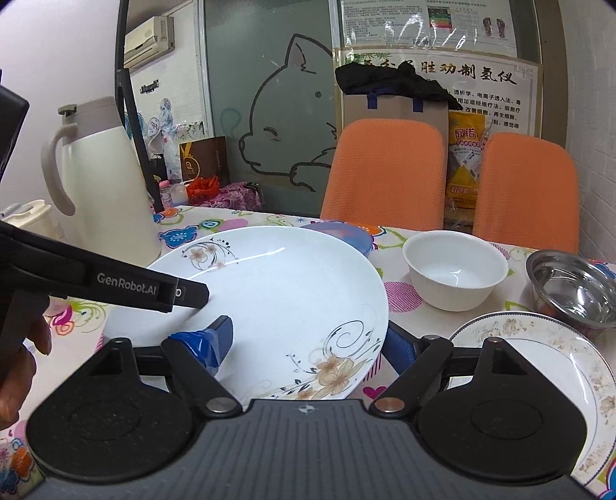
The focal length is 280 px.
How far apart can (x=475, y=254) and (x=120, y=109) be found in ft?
2.474

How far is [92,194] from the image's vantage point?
0.281 meters

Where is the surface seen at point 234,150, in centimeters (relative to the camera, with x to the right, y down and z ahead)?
(-44.7, -60.1, 160.7)

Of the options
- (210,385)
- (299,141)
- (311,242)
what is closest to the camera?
(210,385)

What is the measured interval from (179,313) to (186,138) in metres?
1.899

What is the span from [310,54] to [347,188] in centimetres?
83.1

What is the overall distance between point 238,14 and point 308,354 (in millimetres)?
1751

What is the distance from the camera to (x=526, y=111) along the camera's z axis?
2.782 feet

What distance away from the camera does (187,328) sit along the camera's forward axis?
0.513 feet

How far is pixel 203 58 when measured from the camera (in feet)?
4.482

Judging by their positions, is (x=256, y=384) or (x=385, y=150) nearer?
(x=256, y=384)

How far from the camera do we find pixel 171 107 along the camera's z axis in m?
1.649

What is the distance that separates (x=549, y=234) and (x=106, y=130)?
3.388 ft

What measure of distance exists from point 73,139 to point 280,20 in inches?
53.14

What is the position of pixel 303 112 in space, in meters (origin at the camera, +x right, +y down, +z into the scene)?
(-0.026, -0.701, 1.333)

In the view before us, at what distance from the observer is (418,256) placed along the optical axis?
0.982ft

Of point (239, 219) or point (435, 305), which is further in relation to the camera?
point (239, 219)

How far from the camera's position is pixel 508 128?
0.928m

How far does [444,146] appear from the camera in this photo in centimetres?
70.3

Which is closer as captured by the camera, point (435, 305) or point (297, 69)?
point (435, 305)

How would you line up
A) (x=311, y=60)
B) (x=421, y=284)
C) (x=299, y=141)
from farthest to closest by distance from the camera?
(x=299, y=141), (x=311, y=60), (x=421, y=284)

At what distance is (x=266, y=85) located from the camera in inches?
52.33

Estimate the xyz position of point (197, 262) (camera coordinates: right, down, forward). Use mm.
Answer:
(-79, 8, 192)
